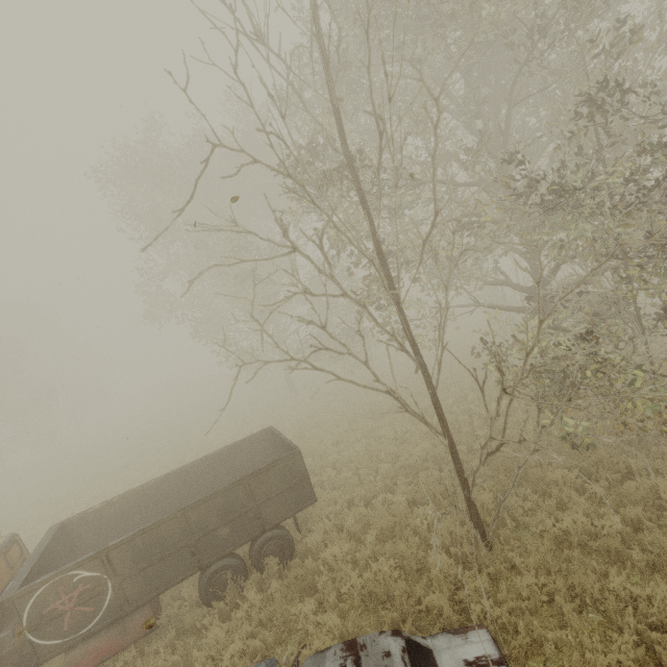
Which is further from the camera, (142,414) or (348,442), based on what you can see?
(142,414)

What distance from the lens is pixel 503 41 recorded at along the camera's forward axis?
10047 millimetres

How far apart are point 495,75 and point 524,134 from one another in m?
4.08

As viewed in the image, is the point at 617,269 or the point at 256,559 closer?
the point at 617,269

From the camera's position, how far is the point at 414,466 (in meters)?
10.4

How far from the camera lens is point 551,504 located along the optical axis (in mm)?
7211

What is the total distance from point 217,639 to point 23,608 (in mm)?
3554

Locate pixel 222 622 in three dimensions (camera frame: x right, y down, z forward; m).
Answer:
(-2.39, 6.24, 7.19)

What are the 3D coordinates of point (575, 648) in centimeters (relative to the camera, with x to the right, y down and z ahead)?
(353, 460, 486)

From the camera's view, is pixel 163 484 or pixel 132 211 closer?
pixel 163 484

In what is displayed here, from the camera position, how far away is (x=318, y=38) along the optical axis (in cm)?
531

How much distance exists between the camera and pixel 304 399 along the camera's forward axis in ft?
71.5

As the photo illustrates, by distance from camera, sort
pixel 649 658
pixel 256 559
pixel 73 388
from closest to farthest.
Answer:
pixel 649 658, pixel 256 559, pixel 73 388

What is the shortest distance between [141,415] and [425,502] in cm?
3432

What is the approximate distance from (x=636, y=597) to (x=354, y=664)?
4.39 meters

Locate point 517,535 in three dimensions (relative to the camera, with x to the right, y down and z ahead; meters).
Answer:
(3.89, 4.27, 7.06)

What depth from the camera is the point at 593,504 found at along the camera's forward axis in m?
7.21

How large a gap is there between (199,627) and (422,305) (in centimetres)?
1100

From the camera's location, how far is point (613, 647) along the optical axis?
14.7ft

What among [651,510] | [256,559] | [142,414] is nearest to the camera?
[651,510]

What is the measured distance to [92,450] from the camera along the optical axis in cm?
2598

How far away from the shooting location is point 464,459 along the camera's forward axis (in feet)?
30.9
